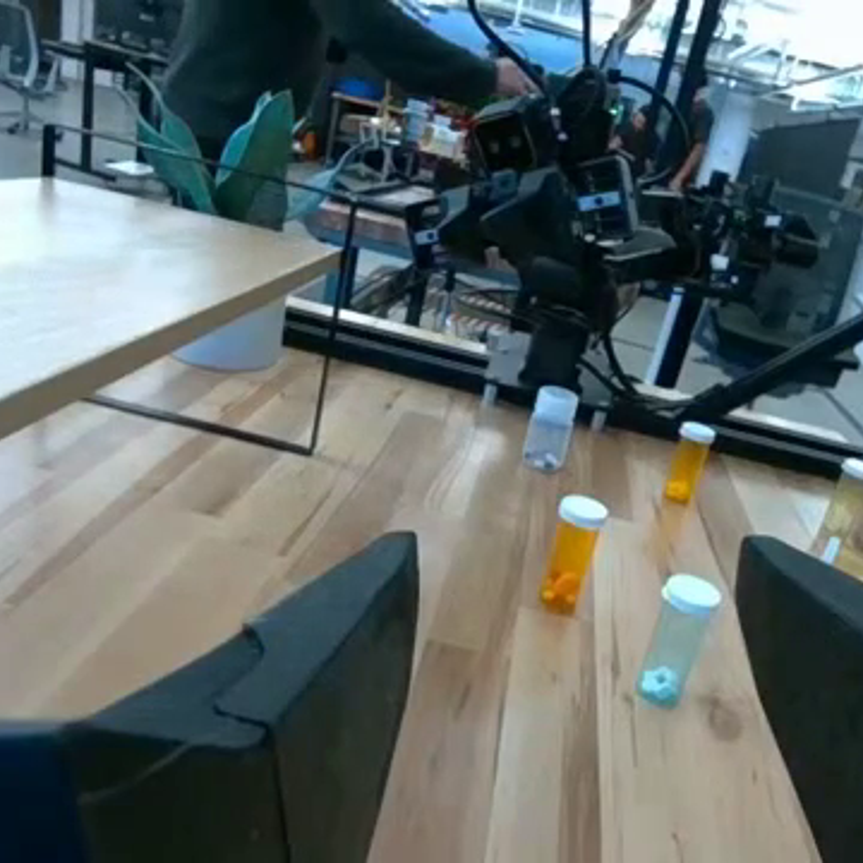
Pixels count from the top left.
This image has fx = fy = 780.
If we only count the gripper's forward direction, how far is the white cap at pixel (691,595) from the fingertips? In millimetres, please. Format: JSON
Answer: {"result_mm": 225}
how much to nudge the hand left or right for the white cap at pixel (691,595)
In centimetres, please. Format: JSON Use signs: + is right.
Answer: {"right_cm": 6.9}
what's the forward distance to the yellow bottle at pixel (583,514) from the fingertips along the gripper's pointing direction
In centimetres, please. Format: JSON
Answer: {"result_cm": 29.4}
